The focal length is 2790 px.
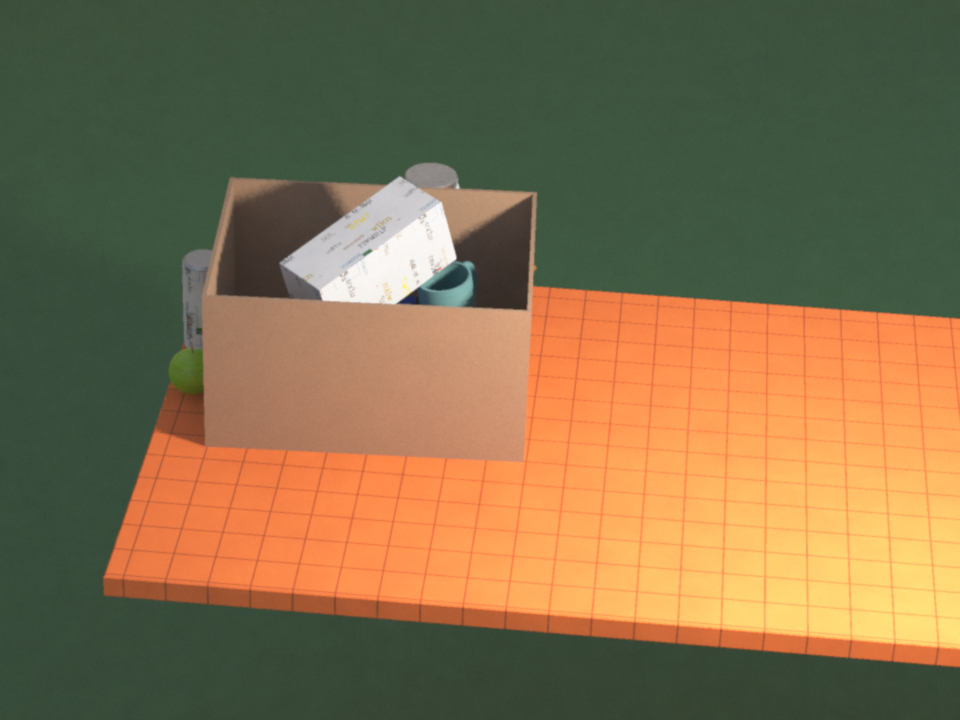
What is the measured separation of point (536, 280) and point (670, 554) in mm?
1982

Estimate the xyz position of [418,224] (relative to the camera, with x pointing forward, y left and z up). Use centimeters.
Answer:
(344.7, 7.6, 16.7)

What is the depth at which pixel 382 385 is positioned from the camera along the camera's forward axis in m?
3.440

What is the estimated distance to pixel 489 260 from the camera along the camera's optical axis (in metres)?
3.680

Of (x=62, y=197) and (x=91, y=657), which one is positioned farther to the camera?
(x=62, y=197)

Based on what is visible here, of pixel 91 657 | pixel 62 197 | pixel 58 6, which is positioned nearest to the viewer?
pixel 91 657

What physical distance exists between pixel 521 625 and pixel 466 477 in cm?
27.6

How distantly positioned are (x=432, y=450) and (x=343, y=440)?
4.40 inches

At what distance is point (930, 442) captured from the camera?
11.688 ft

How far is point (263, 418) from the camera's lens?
3.473 meters

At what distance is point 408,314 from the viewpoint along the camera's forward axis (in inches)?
133.20

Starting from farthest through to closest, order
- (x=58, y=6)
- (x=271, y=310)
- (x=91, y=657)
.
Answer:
(x=58, y=6) → (x=91, y=657) → (x=271, y=310)

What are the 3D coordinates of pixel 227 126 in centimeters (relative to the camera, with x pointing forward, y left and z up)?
(576.2, 52.1, 48.2)

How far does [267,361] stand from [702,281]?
1.999 m

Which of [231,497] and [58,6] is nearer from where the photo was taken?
[231,497]

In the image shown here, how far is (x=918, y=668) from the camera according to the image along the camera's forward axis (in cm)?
433.1

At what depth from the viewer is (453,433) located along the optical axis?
347.4cm

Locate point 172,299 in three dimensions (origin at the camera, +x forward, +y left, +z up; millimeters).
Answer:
(5179, 571, 112)

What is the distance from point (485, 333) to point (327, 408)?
227mm

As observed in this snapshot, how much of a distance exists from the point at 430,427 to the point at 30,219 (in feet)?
6.998

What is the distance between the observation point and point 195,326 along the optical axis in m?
3.654

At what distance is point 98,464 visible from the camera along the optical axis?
4721 millimetres
